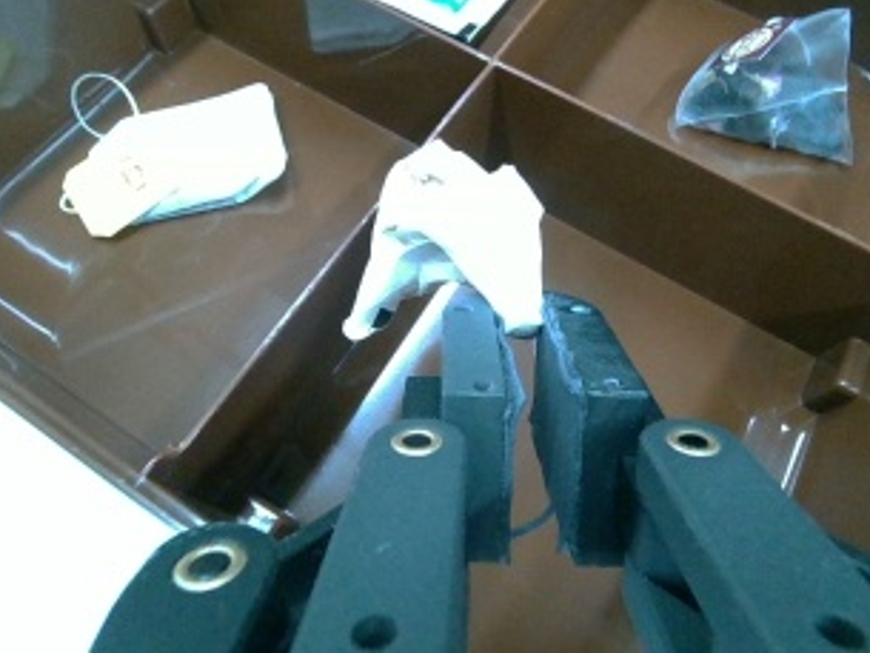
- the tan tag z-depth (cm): 19
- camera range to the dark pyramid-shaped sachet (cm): 20
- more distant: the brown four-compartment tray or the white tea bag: brown four-compartment tray
